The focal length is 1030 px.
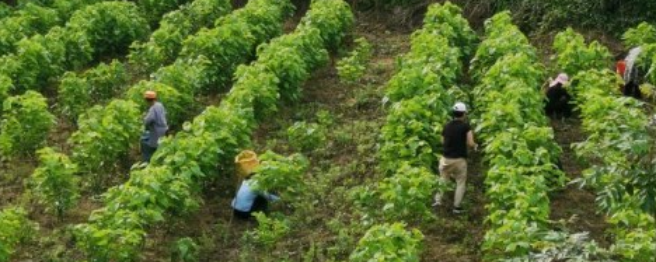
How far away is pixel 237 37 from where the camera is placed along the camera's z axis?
1656 cm

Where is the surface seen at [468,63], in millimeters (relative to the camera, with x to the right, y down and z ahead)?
(2350, -1123, 17233)

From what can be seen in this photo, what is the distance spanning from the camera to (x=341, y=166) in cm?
1329

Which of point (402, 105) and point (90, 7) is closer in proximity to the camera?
point (402, 105)

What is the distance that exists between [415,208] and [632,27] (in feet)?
30.0

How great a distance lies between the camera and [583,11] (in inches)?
738

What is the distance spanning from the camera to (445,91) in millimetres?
13343

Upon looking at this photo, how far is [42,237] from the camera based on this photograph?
447 inches

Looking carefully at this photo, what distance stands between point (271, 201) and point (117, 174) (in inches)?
94.2

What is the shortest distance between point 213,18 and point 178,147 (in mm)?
8484

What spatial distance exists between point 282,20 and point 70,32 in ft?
14.5

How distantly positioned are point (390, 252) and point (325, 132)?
5.32m

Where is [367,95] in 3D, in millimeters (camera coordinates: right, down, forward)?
(615, -540, 15879)

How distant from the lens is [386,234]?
946 cm

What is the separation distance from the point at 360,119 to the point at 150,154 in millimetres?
3474

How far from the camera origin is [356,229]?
1132cm

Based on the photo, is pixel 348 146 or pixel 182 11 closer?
pixel 348 146

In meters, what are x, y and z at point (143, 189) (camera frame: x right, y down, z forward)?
(-1.89, 0.60, 10.52)

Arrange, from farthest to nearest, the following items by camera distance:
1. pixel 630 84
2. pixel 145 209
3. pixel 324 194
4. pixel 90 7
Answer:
pixel 90 7 > pixel 630 84 > pixel 324 194 > pixel 145 209

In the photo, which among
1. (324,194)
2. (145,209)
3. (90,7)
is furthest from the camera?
(90,7)

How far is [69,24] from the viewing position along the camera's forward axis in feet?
58.7

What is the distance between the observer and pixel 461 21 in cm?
1748
